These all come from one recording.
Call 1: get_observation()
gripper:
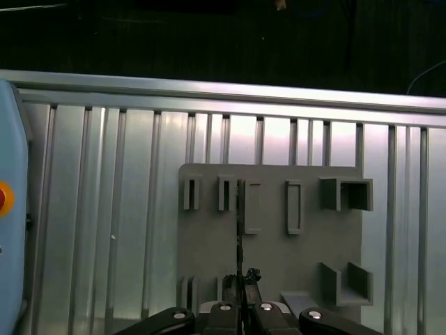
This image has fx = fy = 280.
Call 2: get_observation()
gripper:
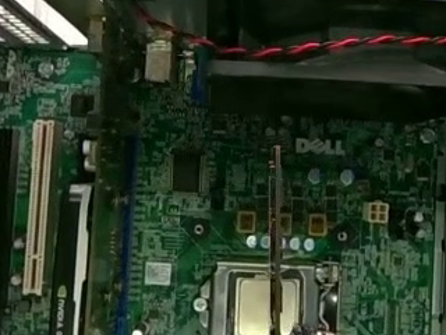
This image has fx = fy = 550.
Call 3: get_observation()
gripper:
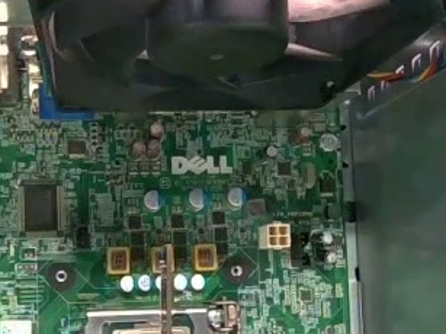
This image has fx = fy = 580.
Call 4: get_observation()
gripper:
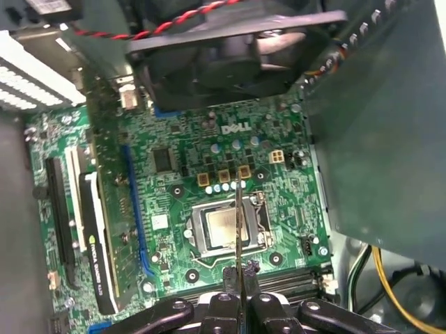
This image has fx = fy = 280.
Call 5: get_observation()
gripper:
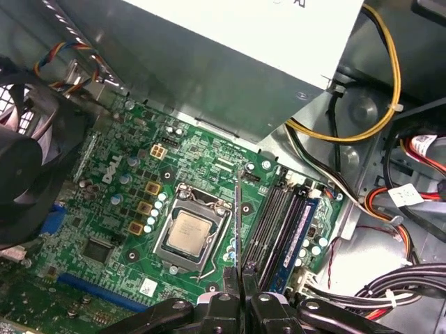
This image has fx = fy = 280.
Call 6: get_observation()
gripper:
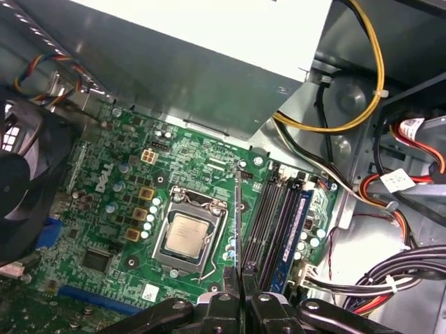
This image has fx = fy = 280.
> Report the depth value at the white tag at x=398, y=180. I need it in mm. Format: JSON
{"value_mm": 179}
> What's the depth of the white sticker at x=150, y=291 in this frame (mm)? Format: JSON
{"value_mm": 236}
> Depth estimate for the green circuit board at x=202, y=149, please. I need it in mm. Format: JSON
{"value_mm": 246}
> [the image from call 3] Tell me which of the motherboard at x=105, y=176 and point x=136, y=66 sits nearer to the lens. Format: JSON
{"value": "point x=136, y=66"}
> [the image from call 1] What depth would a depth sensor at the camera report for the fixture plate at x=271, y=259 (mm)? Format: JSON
{"value_mm": 307}
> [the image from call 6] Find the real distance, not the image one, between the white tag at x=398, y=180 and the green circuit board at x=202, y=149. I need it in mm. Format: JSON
{"value_mm": 151}
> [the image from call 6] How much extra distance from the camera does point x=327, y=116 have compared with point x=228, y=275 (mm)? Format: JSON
{"value_mm": 127}
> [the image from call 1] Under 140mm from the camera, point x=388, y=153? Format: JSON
{"value": false}
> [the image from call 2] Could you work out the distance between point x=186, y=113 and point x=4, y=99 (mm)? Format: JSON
{"value_mm": 95}
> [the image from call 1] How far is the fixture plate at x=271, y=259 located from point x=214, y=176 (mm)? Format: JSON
{"value_mm": 113}
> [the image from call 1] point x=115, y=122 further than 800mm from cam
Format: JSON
{"value": false}
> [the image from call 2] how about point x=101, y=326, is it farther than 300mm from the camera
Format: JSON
{"value": false}
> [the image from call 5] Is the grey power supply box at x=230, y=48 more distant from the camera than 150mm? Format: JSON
{"value": false}
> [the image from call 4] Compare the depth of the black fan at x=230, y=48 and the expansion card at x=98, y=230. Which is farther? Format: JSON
{"value": "expansion card"}
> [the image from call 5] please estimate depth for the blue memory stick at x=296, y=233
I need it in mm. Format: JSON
{"value_mm": 227}
